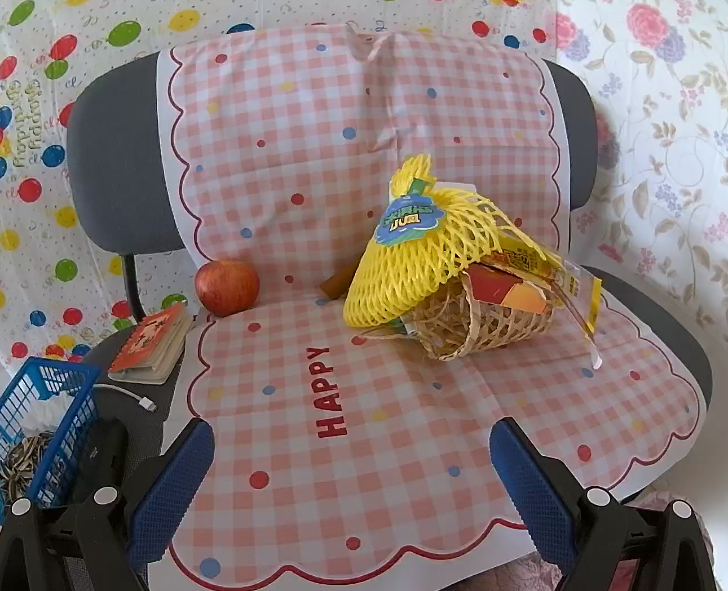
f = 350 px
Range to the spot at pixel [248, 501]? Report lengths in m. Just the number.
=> 0.204
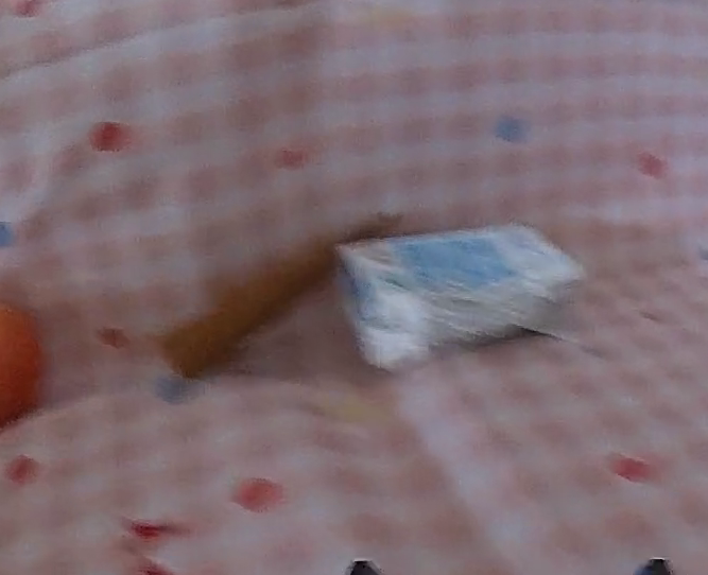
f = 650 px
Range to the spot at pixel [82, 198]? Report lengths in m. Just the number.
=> 0.313
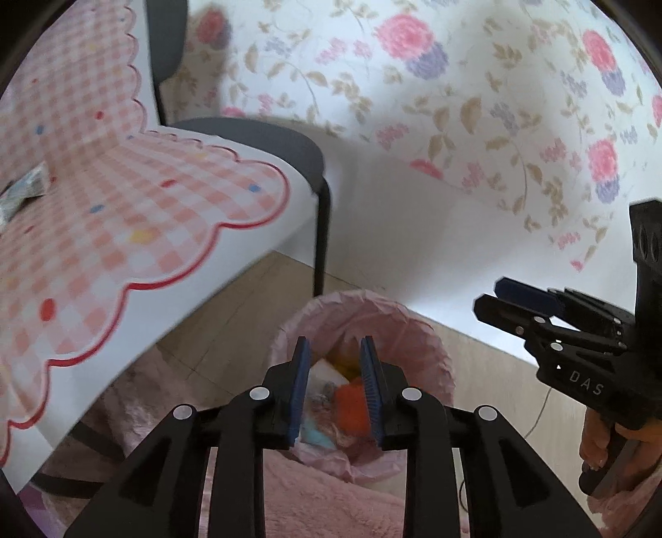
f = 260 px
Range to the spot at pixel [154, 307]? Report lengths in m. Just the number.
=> 0.123
